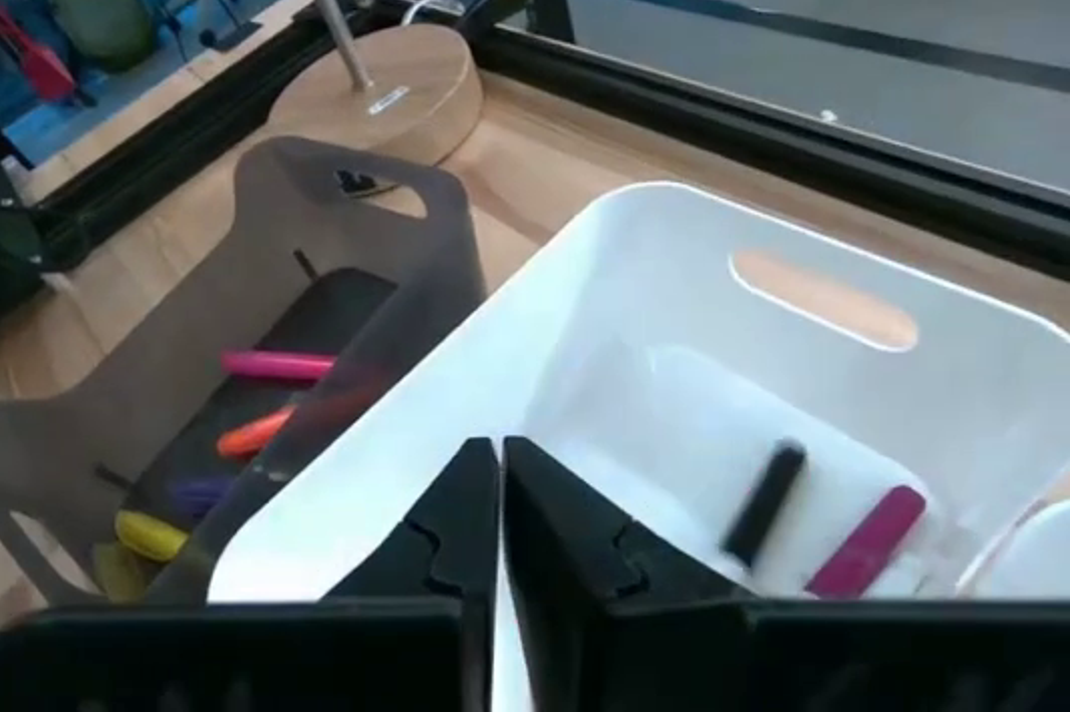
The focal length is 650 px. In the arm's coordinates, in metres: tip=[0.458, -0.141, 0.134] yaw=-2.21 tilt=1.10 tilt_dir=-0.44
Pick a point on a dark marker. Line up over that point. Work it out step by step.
Dark marker: pixel (767, 500)
Going straight down, the gripper lands at: (627, 666)
Error right in the image ≈ 0.055 m
Error up in the image ≈ 0.046 m
Image right, in the arm's axes = (cos(yaw), sin(yaw)) = (cos(-2.21), sin(-2.21)) = (-0.597, -0.803)
Image up, in the arm's axes = (-sin(yaw), cos(yaw)) = (0.803, -0.597)
Move = error right · image right + error up · image up = 0.055 · (-0.597, -0.803) + 0.046 · (0.803, -0.597) = (0.004, -0.072) m
Goal = tip + move = (0.458, -0.141) + (0.004, -0.072) = (0.462, -0.213) m
Length of the move = √(0.004² + (-0.072)²) = 0.072 m
Lined up before the move (within 0.02 m)? 0.072 ≥ 0.02, so no
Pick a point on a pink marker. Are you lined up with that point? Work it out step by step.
Pink marker: pixel (874, 536)
Going straight down, the gripper lands at: (627, 666)
Error right in the image ≈ 0.080 m
Error up in the image ≈ 0.028 m
Image right, in the arm's axes = (cos(yaw), sin(yaw)) = (cos(-2.21), sin(-2.21)) = (-0.597, -0.803)
Image up, in the arm's axes = (-sin(yaw), cos(yaw)) = (0.803, -0.597)
Move = error right · image right + error up · image up = 0.080 · (-0.597, -0.803) + 0.028 · (0.803, -0.597) = (-0.025, -0.081) m
Goal = tip + move = (0.458, -0.141) + (-0.025, -0.081) = (0.433, -0.222) m
Length of the move = √((-0.025)² + (-0.081)²) = 0.085 m
Lined up (within 0.02 m)? 0.085 ≥ 0.02, so no
